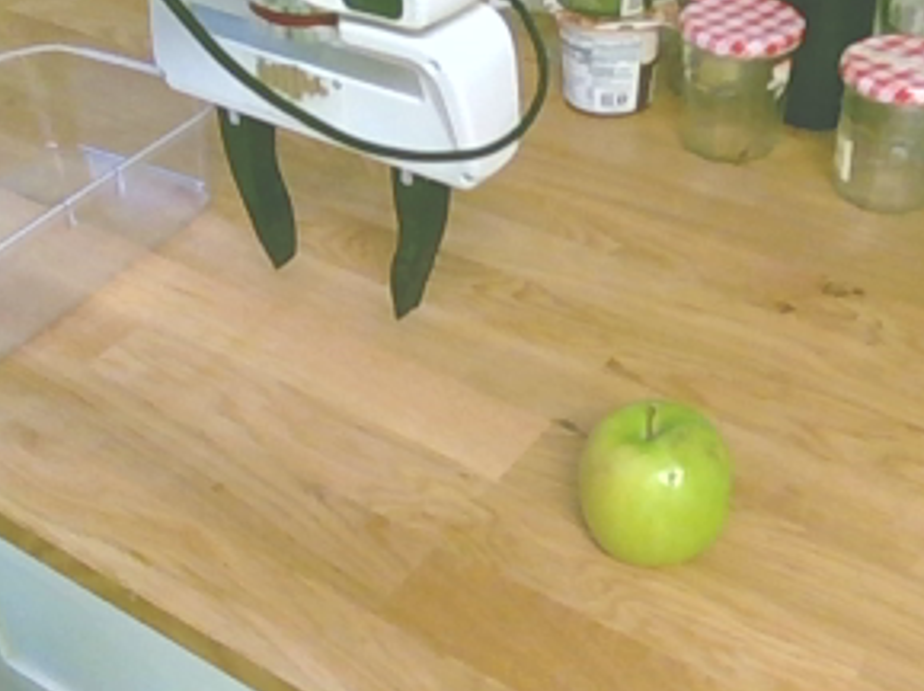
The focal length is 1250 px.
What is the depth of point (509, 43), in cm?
55.3
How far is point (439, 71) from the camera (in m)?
0.53
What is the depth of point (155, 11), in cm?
61.5
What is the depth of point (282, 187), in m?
0.67
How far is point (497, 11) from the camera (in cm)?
54.9
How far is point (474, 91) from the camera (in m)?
0.54
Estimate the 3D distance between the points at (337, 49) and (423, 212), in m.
0.09
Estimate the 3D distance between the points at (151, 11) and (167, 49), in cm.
2.0
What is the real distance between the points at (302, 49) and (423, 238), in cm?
10.7
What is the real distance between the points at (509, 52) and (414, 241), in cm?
11.0
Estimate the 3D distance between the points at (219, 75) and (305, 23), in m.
0.08
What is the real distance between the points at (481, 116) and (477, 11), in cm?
4.5
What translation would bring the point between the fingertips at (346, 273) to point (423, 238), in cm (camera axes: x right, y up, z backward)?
4.6, 1.4, 5.2
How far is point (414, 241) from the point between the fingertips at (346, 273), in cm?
7.3
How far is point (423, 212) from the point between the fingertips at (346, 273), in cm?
8.5
